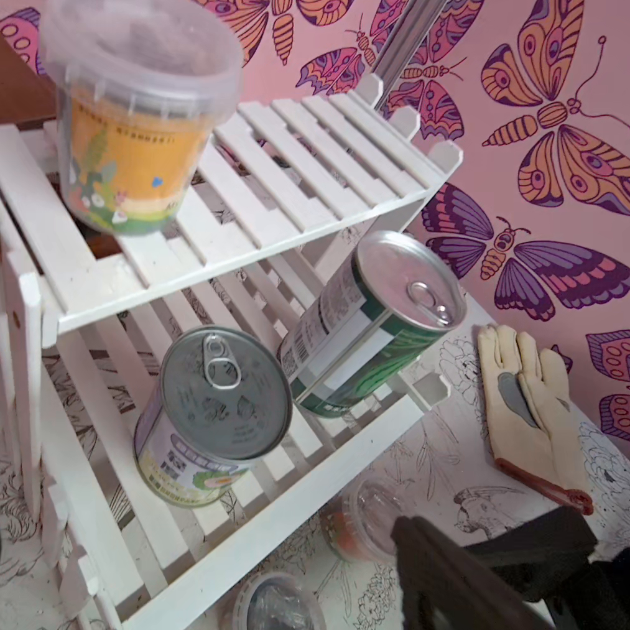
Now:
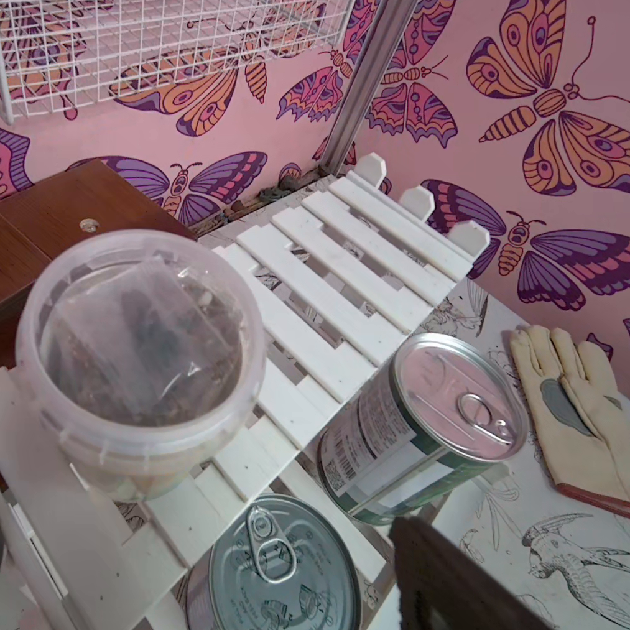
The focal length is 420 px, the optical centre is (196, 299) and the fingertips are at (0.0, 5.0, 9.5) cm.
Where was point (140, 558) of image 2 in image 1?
[108, 275]
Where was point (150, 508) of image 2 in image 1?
[124, 243]
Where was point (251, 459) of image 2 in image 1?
[216, 238]
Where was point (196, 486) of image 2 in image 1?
[167, 243]
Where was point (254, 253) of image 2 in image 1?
[252, 121]
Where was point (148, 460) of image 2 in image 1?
[133, 108]
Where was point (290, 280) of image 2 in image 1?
[279, 146]
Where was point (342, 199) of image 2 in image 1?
[339, 109]
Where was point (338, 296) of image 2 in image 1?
[320, 168]
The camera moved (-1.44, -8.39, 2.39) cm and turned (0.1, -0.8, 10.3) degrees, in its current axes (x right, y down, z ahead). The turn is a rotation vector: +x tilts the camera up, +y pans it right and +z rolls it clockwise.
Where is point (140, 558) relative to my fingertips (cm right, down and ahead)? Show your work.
Same point in image 1: (108, 275)
Lens distortion: small
Without the rotation = (108, 275) rotated by (-0.1, 0.8, -10.3) degrees = (111, 291)
Parallax in y = 291 - 558 = -267 px
Pixels from centre = 291 - 299 = -8 px
Depth = (focal length · move down - pixels from centre · move ahead) / parallax = (420 · (-8.39) - (-8) · 2.39) / (-267) = (-3523.8 - (-19.12)) / (-267) = -3504.68 / (-267) = 13.1 cm
Right of the camera ≈ -1.7 cm
Down from the camera ≈ 7.6 cm
Offset = (right, down, depth) - fingertips = (-1.7, 7.6, 13.1) - (0.0, 5.0, 9.5) = (-1.7, 2.6, 3.6) cm
Between the fingers? no
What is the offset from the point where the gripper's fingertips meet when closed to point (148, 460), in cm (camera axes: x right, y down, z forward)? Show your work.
Same point in image 1: (133, 108)
Lens distortion: small
Without the rotation = (133, 108) rotated by (-0.1, 0.8, -10.3) degrees = (106, 123)
Parallax in y = 123 - 460 = -337 px
Pixels from centre = 123 - 299 = -176 px
Depth = (focal length · move down - pixels from centre · move ahead) / parallax = (420 · (-8.39) - (-176) · 2.39) / (-337) = (-3523.8 - (-420.64)) / (-337) = -3103.16 / (-337) = 9.2 cm
Right of the camera ≈ -1.1 cm
Down from the camera ≈ 3.3 cm
Offset = (right, down, depth) - fingertips = (-1.1, 3.3, 9.2) - (0.0, 5.0, 9.5) = (-1.1, -1.7, -0.3) cm
Between the fingers? maybe
